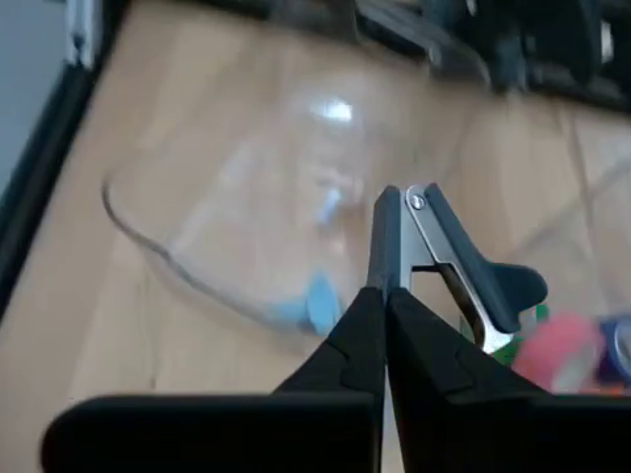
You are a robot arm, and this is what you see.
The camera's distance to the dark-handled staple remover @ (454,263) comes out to 5.0 inches.
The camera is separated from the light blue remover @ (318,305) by 12.6 inches.
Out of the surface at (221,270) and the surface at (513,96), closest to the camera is the surface at (221,270).
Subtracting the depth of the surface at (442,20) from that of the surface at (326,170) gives -3.3 inches.
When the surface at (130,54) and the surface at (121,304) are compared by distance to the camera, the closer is the surface at (121,304).
